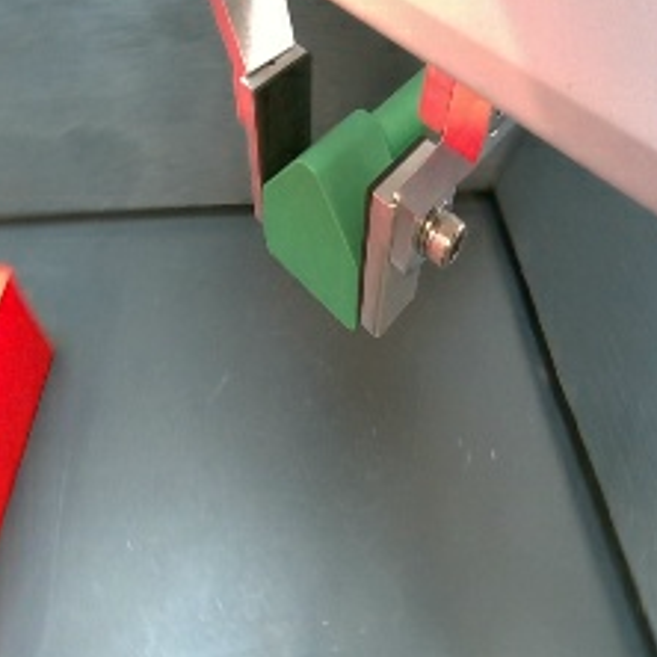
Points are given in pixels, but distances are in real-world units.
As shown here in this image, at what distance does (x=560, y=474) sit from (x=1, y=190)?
329 millimetres

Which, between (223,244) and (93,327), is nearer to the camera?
(93,327)

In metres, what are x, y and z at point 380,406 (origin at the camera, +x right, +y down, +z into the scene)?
(0.026, 0.030, 0.239)

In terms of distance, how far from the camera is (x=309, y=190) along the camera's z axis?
125 mm

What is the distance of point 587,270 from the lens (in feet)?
0.815

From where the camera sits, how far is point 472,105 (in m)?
0.098

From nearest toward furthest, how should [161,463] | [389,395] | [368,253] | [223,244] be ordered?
1. [368,253]
2. [161,463]
3. [389,395]
4. [223,244]

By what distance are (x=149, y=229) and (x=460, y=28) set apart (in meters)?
0.243

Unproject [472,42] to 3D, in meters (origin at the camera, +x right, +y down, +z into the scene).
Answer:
(0.022, -0.033, 0.072)

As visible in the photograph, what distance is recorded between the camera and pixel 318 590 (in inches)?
7.81

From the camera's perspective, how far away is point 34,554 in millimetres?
194

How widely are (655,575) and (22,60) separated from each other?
0.366 meters

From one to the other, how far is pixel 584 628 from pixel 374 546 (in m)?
0.093

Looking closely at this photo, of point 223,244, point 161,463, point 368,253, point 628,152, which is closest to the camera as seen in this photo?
point 628,152

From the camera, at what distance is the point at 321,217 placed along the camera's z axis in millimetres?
127

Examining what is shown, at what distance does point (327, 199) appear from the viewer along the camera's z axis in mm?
122

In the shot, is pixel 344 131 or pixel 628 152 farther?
pixel 344 131

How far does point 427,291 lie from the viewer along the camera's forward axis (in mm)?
274

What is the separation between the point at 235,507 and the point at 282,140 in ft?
0.426

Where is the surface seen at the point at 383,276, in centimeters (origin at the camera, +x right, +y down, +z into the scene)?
(1.4, -1.0, 12.0)

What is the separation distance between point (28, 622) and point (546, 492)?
236 millimetres

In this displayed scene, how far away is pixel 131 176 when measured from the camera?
0.270 metres

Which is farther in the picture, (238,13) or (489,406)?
(489,406)
